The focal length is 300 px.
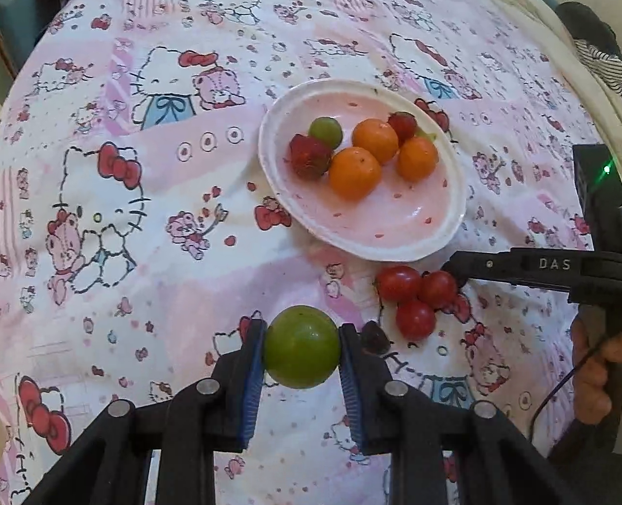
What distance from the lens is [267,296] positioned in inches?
8.00

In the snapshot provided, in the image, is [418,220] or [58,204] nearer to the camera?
[58,204]

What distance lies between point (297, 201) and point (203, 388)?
0.17 metres

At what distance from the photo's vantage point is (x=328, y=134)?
248 millimetres

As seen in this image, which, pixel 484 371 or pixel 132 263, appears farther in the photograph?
pixel 484 371

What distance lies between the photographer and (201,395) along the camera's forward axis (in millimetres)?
72

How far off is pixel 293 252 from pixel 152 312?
0.11m

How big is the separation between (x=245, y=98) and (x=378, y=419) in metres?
0.27

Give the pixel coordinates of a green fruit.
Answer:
[301, 353]

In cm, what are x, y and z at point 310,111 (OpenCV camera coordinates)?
(0.0, -13.7, 26.8)

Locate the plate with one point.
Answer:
[361,247]

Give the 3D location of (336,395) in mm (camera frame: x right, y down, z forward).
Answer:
(19, 100, 192)

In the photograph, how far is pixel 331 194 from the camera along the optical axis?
25.2 cm

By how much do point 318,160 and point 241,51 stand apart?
0.590ft

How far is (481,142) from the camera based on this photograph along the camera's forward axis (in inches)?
11.91

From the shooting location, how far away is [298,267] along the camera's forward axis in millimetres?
218

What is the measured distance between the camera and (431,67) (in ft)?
1.09

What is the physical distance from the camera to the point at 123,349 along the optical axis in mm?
159
